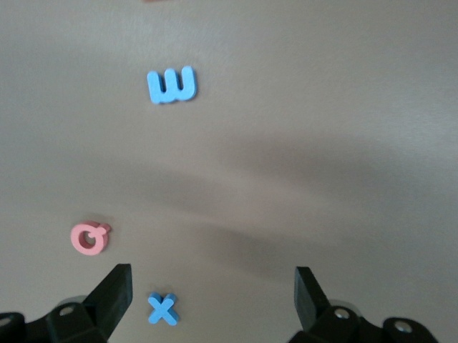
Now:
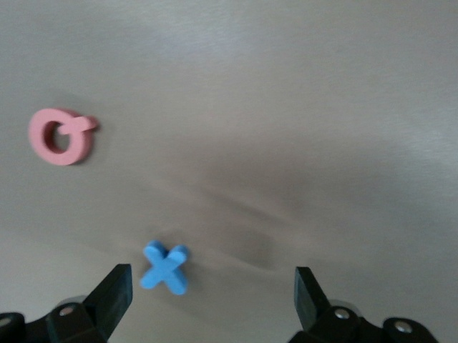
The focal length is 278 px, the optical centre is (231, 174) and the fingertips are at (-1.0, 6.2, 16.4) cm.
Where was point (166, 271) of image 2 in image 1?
[164, 311]
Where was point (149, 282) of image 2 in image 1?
[154, 319]
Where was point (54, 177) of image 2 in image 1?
[88, 261]
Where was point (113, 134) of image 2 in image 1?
[120, 232]
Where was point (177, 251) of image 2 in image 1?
[169, 297]
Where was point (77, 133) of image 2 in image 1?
[99, 236]
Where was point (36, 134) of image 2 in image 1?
[75, 240]
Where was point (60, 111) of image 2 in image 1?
[87, 224]
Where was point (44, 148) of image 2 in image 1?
[81, 247]
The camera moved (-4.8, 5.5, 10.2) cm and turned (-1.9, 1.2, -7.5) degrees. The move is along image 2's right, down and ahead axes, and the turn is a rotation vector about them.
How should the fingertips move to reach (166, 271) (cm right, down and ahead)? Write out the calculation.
Same point in image 1: (164, 311)
Lens distortion: small
Corrected for the turn = (164, 311) rotated by (1.9, -1.2, 7.5) degrees = (142, 290)
Disparity in x = 142 − 166 = -24 px
Pixels from centre = 142 − 231 = -89 px
Depth = (focal length × move right − pixels from centre × move ahead) ÷ disparity = (278 × (-4.8) − (-89) × 10.2) ÷ (-24) = (-1334.4 − (-907.8)) ÷ (-24) = -426.6 ÷ (-24) = 17.8 cm
Right of the camera = (x − centre x) × depth ÷ focal length = (166 − 231) × 17.8 ÷ 278 = -4.2 cm
Down from the camera = (y − centre y) × depth ÷ focal length = (271 − 174) × 17.8 ÷ 278 = 6.2 cm
From the fingertips = (right, down, depth) − fingertips = (-4.2, 6.2, 17.8) − (-1.0, 6.2, 16.4) = (-3.2, 0.0, 1.4) cm
Between the fingers? maybe
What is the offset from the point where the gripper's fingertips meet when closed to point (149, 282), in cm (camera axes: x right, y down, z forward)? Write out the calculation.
Same point in image 1: (154, 319)
Lens distortion: small
Corrected for the turn = (154, 319) rotated by (1.9, -1.2, 7.5) degrees = (131, 297)
Disparity in x = 131 − 149 = -18 px
Pixels from centre = 131 − 231 = -100 px
Depth = (focal length × move right − pixels from centre × move ahead) ÷ disparity = (278 × (-4.8) − (-100) × 10.2) ÷ (-18) = (-1334.4 − (-1020)) ÷ (-18) = -314.4 ÷ (-18) = 17.5 cm
Right of the camera = (x − centre x) × depth ÷ focal length = (149 − 231) × 17.5 ÷ 278 = -5.2 cm
Down from the camera = (y − centre y) × depth ÷ focal length = (282 − 174) × 17.5 ÷ 278 = 6.8 cm
From the fingertips = (right, down, depth) − fingertips = (-5.2, 6.8, 17.5) − (-1.0, 6.2, 16.4) = (-4.2, 0.6, 1.1) cm
Between the fingers? maybe
